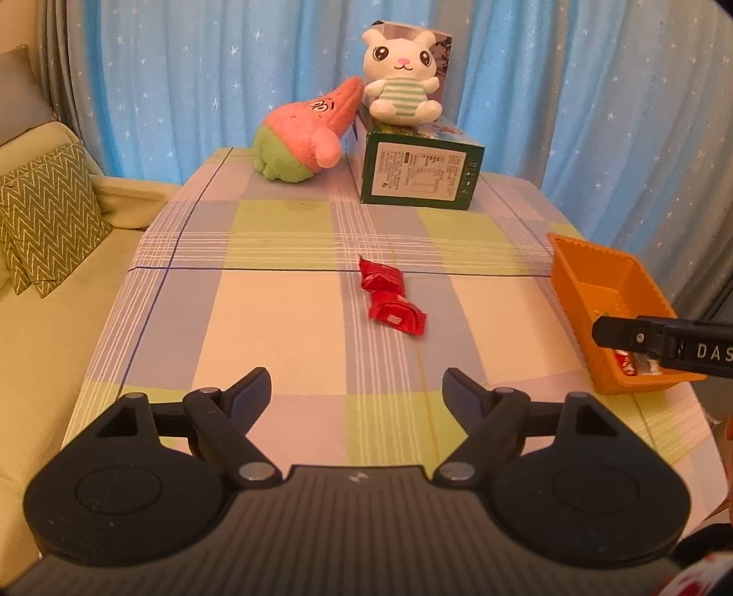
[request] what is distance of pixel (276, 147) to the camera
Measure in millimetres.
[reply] roughly 539 mm
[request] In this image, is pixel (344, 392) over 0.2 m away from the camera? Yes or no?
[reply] yes
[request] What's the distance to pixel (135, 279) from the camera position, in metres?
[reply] roughly 0.370 m
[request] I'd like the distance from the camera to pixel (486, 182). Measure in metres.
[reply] roughly 0.724 m
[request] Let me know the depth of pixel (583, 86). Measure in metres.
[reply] roughly 0.626 m
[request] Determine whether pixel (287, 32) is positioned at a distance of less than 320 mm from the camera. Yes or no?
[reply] no
